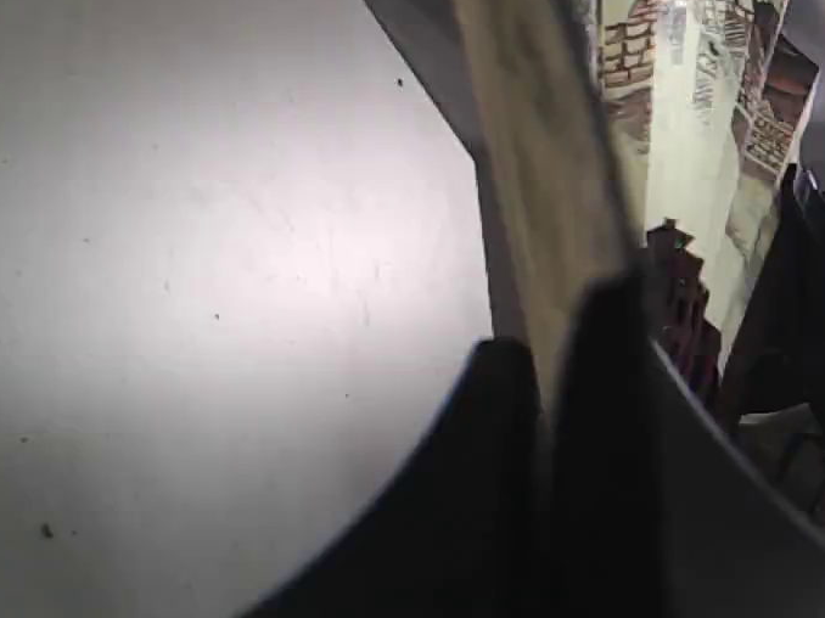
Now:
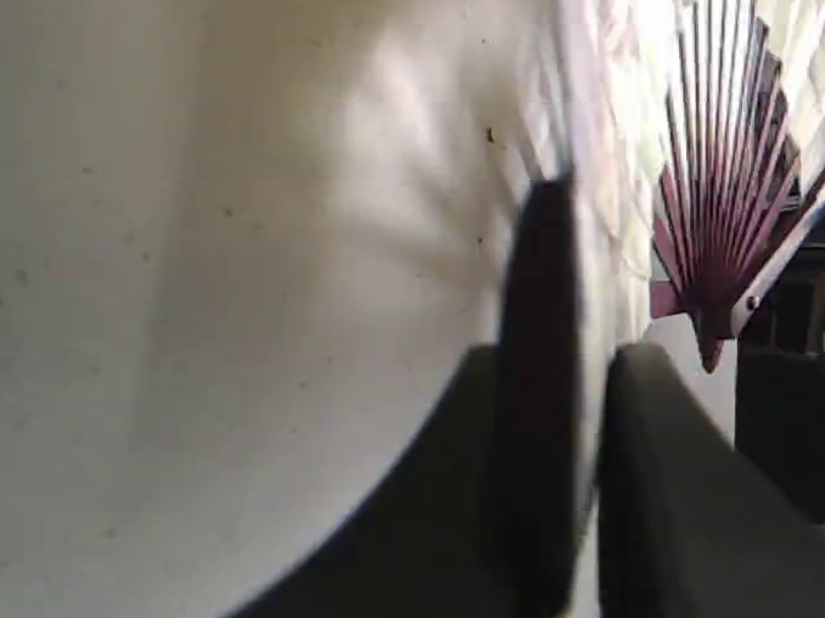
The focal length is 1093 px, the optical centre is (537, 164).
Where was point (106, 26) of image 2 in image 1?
out of view
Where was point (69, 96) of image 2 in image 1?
out of view
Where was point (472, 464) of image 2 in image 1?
on the gripper
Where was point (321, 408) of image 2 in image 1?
out of view
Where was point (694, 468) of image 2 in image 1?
on the gripper
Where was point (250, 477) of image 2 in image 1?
out of view
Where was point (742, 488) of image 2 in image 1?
on the gripper
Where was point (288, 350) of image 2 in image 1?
out of view
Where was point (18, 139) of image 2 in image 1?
out of view
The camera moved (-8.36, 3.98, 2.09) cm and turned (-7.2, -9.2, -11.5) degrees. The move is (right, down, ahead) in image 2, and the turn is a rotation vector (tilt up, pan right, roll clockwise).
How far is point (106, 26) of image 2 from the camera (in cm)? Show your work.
Match in image 1: out of view, so can't triangulate
Depth ≈ 12.9 cm
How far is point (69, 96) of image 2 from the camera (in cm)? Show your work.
Match in image 1: out of view, so can't triangulate
Depth ≈ 12.3 cm
